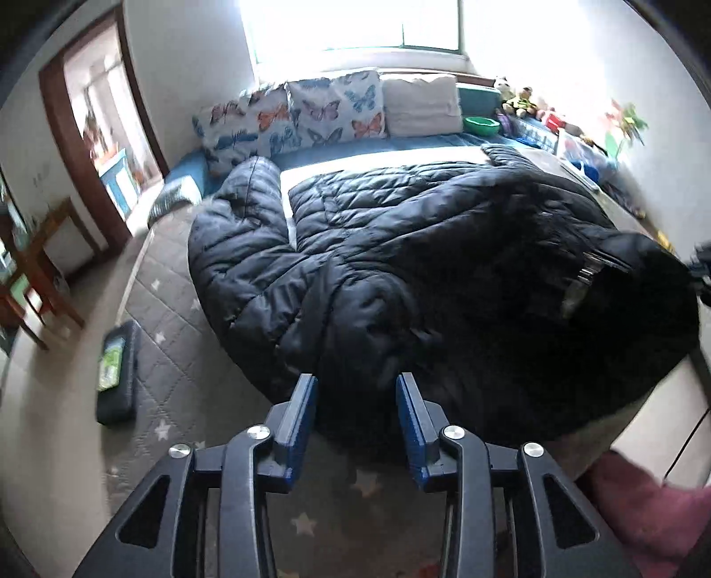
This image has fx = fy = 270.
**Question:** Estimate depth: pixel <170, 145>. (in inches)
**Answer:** 54.3 inches

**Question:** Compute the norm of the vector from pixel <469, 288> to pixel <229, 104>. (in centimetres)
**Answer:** 191.1 centimetres

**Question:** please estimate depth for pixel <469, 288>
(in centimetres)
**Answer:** 20.6 centimetres

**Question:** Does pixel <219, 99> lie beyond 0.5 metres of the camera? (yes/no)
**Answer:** yes

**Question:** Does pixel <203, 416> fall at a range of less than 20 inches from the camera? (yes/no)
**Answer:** yes

